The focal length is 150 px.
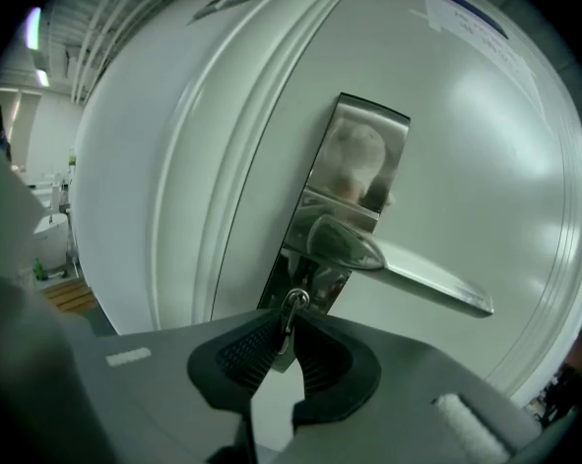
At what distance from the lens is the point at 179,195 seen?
0.453 feet

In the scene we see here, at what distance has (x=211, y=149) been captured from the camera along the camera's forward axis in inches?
5.07

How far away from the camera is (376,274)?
0.114 meters

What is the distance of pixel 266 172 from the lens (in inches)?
5.09

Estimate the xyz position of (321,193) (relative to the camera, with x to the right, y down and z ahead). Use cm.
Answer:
(2.3, -3.0, 11.1)

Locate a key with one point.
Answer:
[290,319]

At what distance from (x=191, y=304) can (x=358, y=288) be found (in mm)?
211

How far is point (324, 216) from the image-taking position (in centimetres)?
11.1

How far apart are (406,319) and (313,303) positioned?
9.5cm

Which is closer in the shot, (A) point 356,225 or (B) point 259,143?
(A) point 356,225

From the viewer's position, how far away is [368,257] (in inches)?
4.13

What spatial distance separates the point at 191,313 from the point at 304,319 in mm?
188

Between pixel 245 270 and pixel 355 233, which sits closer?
pixel 355 233

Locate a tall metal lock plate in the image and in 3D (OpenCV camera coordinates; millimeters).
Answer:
(360, 154), at (53, -59, 100)

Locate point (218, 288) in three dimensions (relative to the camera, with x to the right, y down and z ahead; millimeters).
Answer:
(-88, 68, 160)

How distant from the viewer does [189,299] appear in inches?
6.60

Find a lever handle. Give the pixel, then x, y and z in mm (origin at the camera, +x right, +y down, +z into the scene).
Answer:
[416, 267], at (106, 29, 103)

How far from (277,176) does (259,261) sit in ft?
0.266

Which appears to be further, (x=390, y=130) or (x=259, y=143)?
(x=259, y=143)

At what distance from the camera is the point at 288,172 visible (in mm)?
124
